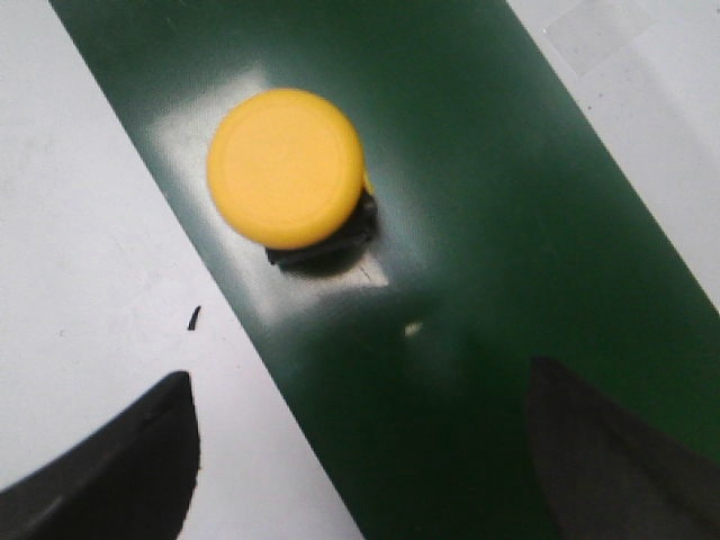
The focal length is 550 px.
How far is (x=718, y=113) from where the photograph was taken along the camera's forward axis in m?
0.27

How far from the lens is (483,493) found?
0.624 ft

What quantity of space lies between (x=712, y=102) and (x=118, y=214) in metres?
0.30

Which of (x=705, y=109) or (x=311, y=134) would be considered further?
(x=705, y=109)

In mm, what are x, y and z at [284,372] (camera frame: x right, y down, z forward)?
(-26, 41, 196)

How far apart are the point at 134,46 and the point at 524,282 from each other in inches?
6.69

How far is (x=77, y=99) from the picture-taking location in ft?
0.93

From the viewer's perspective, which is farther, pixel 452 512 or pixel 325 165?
pixel 452 512

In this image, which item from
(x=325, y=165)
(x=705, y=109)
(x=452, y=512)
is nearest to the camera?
(x=325, y=165)

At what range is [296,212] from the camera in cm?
12.6

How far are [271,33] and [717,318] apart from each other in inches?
7.49

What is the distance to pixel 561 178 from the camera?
201 millimetres

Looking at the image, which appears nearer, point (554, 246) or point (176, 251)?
point (554, 246)

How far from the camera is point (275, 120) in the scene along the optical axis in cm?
12.9

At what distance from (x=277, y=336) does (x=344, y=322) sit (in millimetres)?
25

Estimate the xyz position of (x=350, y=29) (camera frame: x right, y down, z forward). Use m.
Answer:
(-0.002, -0.086, 0.211)

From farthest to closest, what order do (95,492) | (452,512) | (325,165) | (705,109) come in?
1. (705,109)
2. (452,512)
3. (325,165)
4. (95,492)

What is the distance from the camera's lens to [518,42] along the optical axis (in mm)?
208

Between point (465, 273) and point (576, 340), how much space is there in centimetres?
4.4

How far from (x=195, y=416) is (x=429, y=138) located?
13.4 cm

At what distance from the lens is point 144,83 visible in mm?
210

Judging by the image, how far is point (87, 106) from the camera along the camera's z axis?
282mm

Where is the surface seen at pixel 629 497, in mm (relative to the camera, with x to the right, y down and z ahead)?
(37, 33, 77)
